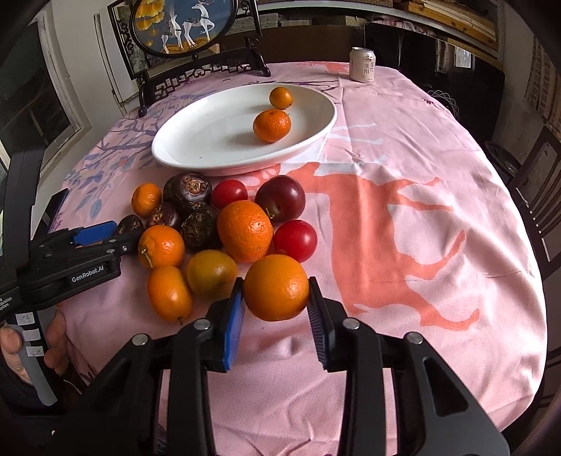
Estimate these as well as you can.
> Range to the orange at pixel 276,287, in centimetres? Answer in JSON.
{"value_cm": 10}
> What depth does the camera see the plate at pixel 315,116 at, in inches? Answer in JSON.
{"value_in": 10}
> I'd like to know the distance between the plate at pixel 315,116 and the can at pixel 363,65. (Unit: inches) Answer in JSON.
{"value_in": 12}
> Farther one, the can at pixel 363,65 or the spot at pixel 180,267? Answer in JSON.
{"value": "can at pixel 363,65"}
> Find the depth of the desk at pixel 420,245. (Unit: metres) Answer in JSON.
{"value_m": 0.15}
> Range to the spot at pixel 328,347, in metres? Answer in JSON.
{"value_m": 0.07}
